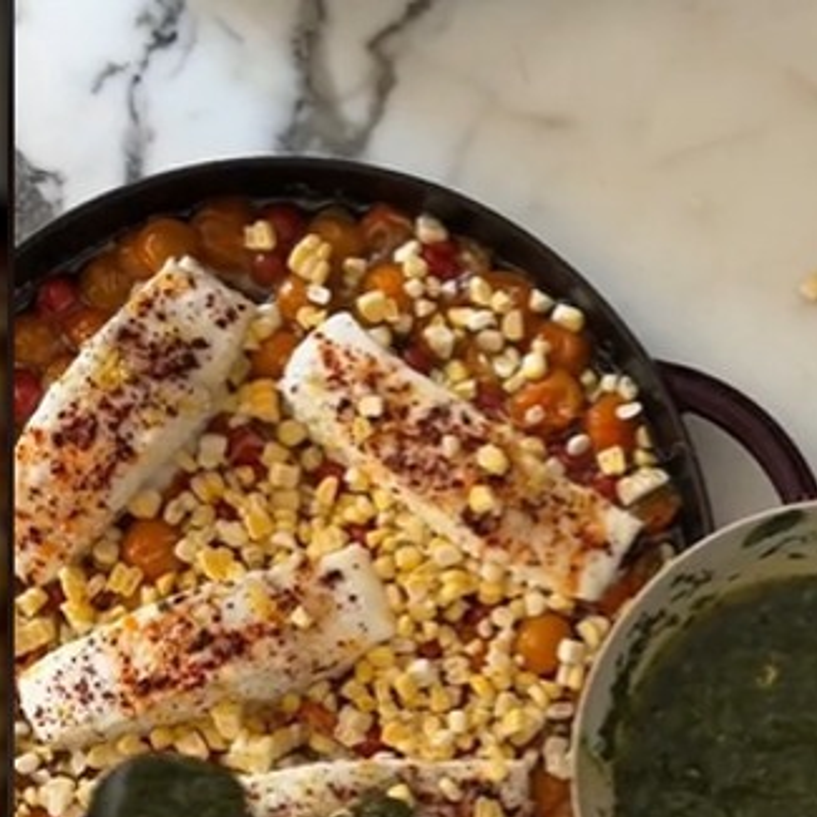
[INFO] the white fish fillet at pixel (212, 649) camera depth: 88.5cm
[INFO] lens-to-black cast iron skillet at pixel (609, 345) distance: 89.3cm
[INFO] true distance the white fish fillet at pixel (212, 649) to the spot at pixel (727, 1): 29.0cm
